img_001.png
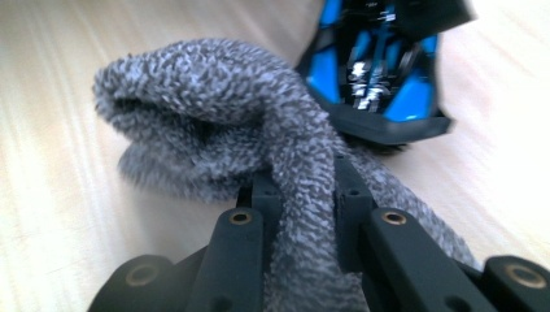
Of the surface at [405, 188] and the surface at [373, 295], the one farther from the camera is the surface at [405, 188].
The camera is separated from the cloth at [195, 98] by 8.3 cm.
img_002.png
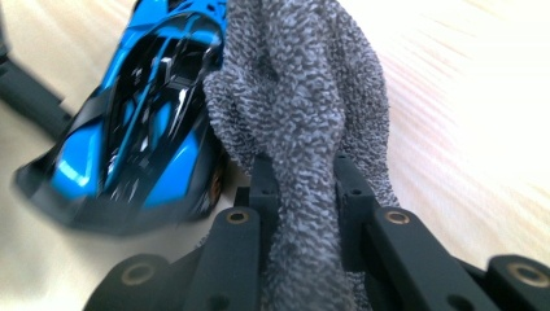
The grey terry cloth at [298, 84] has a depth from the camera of 8.1 cm.
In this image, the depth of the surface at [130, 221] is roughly 9.8 cm.
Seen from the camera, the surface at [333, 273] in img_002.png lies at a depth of 7.2 cm.
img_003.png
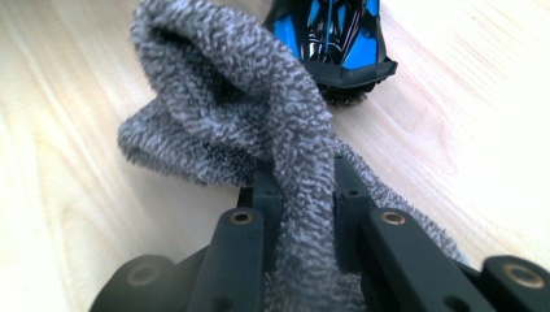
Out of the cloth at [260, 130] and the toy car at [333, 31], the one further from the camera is the toy car.
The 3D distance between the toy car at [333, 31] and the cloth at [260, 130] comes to 8.2 cm.
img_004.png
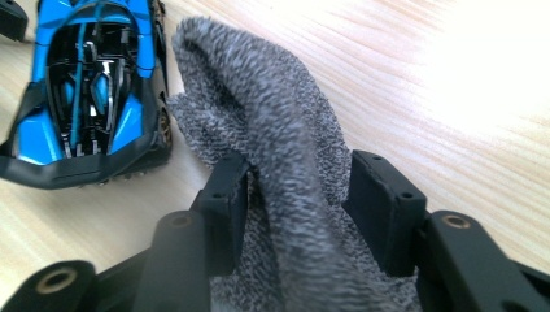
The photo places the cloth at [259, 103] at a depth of 9.6 cm.
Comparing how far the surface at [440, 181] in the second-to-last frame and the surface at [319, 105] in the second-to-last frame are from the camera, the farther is the surface at [440, 181] in the second-to-last frame.
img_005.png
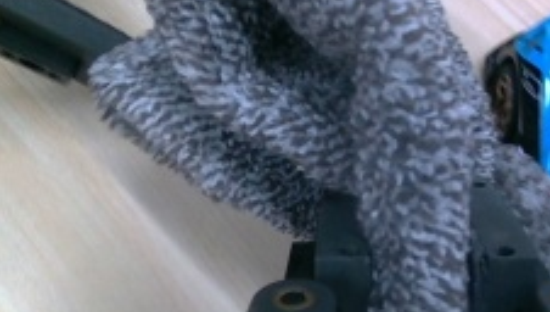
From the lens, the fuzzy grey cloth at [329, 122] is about 9.2 cm away.
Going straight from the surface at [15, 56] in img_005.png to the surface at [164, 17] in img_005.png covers 6.4 cm.
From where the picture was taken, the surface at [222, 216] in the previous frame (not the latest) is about 7.2 cm away.
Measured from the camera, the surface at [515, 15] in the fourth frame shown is 21.5 cm away.
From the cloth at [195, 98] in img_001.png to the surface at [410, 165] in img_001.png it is 10.8 cm.
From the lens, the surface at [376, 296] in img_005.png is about 7.8 cm away.
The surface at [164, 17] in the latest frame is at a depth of 9.2 cm.
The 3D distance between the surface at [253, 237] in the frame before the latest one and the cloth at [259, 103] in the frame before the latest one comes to 5.2 cm.
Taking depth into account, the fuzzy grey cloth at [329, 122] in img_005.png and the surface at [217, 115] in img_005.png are 2.0 cm apart.
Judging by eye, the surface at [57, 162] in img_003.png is 13.4 cm from the camera.
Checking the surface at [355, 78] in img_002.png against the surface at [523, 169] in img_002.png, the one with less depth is the surface at [355, 78] in img_002.png.
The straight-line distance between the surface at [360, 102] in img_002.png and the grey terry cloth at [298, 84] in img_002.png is 2.6 cm.
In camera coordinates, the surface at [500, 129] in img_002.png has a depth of 14.8 cm.
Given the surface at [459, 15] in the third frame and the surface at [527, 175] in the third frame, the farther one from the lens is the surface at [459, 15] in the third frame.
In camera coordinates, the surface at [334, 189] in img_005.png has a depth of 9.4 cm.
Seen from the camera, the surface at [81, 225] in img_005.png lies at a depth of 14.6 cm.
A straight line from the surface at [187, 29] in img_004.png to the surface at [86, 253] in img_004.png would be 11.0 cm long.
